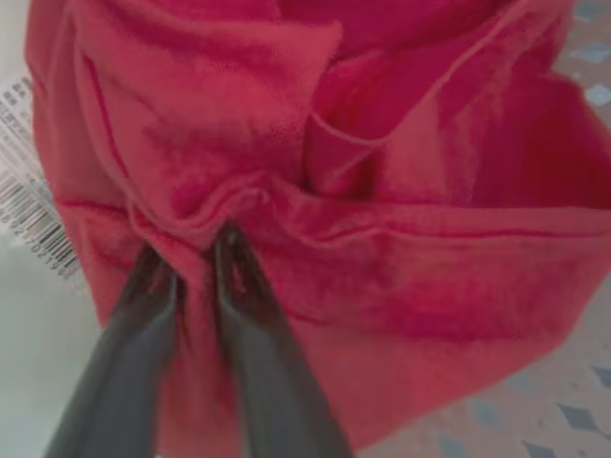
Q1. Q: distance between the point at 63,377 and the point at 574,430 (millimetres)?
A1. 144 millimetres.

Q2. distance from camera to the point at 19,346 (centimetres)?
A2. 13.9 centimetres.

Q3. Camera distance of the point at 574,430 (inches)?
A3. 4.2 inches.

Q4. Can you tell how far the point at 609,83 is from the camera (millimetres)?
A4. 128 millimetres.

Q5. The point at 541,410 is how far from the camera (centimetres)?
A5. 11.3 centimetres.

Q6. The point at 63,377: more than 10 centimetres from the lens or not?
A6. Yes.

